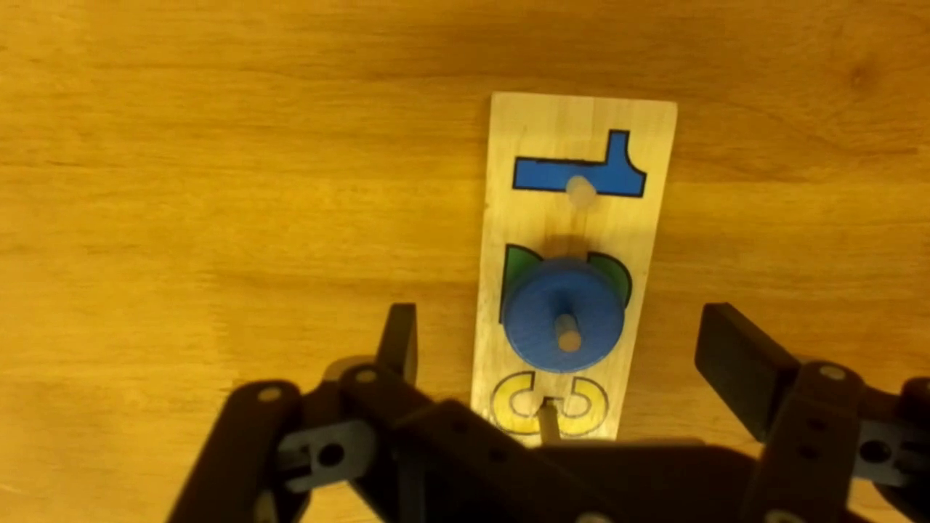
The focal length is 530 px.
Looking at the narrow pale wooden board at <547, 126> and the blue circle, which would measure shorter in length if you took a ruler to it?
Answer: the blue circle
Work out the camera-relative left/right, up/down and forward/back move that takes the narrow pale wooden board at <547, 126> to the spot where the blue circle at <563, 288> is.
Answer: right by 5 mm; down by 49 mm; forward by 3 mm
